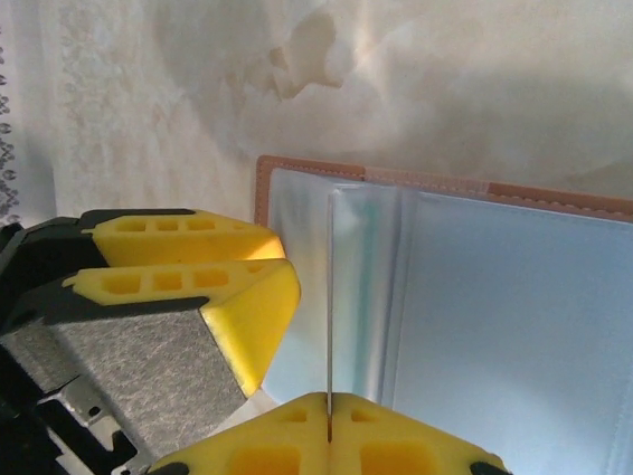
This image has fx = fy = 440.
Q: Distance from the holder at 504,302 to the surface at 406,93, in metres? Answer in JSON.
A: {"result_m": 0.065}
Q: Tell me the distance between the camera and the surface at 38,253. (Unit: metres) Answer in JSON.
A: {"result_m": 0.141}
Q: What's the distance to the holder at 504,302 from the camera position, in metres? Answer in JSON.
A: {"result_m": 0.103}
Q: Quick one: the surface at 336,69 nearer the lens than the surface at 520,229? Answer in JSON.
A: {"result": false}
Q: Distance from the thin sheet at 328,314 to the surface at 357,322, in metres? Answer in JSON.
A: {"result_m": 0.016}
